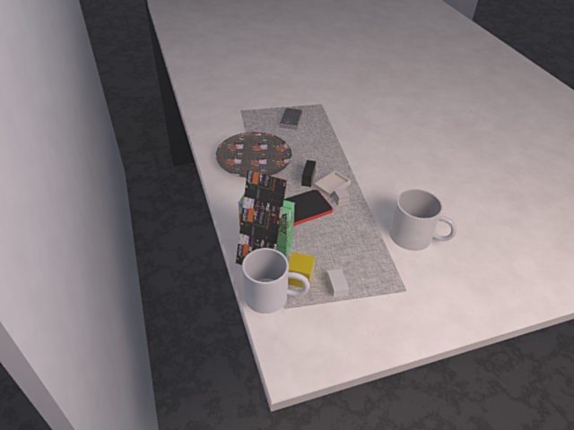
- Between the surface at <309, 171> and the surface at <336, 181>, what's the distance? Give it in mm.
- 68 mm
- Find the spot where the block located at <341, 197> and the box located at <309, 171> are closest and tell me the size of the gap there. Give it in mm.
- 59 mm
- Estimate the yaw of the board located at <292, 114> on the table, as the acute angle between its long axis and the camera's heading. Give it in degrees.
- 11 deg
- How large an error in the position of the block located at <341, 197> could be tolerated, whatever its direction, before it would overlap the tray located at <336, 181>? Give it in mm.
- 8 mm
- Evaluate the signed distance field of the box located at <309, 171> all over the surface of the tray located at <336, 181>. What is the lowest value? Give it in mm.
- 6 mm
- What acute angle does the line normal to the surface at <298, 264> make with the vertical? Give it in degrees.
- 0 deg
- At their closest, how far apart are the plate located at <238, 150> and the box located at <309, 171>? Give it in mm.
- 40 mm
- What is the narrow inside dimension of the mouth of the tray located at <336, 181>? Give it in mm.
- 41 mm
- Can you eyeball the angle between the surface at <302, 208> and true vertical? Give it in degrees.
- 90 deg
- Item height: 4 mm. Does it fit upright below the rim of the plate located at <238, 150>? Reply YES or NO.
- YES
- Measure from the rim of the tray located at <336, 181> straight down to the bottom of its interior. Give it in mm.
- 8 mm
